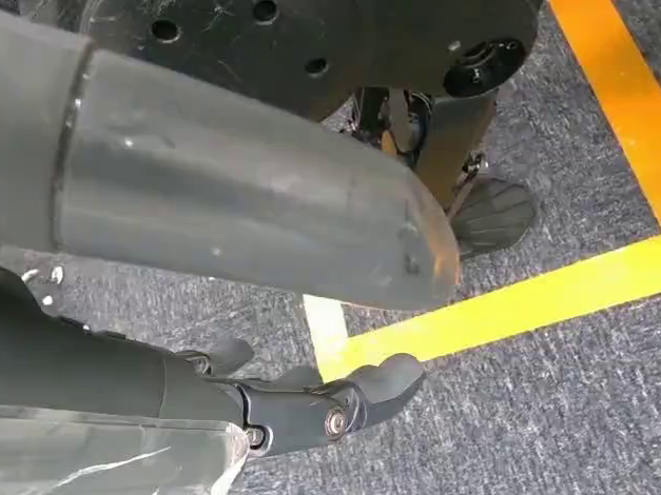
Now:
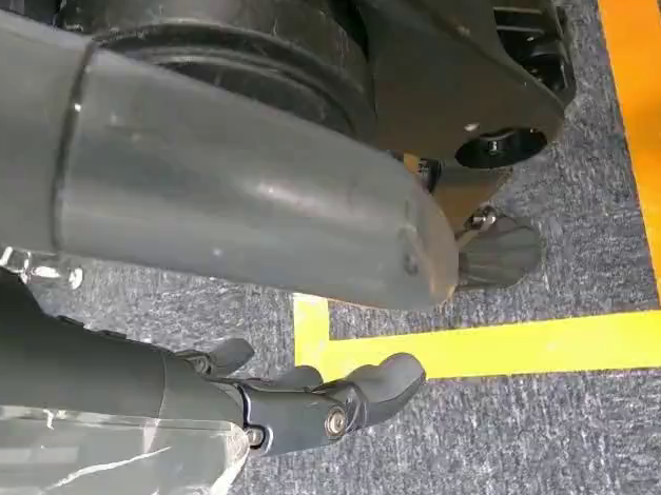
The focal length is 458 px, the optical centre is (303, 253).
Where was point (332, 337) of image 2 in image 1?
[351, 334]
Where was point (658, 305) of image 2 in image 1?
[659, 230]
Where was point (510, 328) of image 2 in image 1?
[523, 285]
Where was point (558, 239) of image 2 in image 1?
[549, 191]
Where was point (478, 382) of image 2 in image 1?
[503, 345]
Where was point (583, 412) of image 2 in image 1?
[614, 349]
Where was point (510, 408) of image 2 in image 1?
[541, 362]
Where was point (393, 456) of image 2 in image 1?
[436, 438]
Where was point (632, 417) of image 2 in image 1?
out of view
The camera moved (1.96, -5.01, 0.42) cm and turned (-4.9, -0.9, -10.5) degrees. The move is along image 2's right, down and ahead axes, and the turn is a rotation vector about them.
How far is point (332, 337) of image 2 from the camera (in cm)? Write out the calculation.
In image 1: (351, 334)
Lens distortion: small
Corrected for the turn = (351, 334) rotated by (4.9, 0.9, 10.5) degrees = (346, 302)
Parallax in y = 302 - 337 = -35 px
Pixels from centre = 302 - 253 = 49 px
Depth = (focal length × move down - pixels from centre × move ahead) / parallax = (458 × (-5.01) - 49 × 0.42) / (-35) = (-2294.58 - 20.58) / (-35) = -2315.16 / (-35) = 66.1 cm
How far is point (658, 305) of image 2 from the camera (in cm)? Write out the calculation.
In image 1: (659, 230)
Lens distortion: small
Corrected for the turn = (659, 230) rotated by (4.9, 0.9, 10.5) degrees = (673, 257)
Parallax in y = 257 - 305 = -48 px
Pixels from centre = 257 - 253 = 4 px
Depth = (focal length × move down - pixels from centre × move ahead) / parallax = (458 × (-5.01) - 4 × 0.42) / (-48) = (-2294.58 - 1.68) / (-48) = -2296.26 / (-48) = 47.8 cm
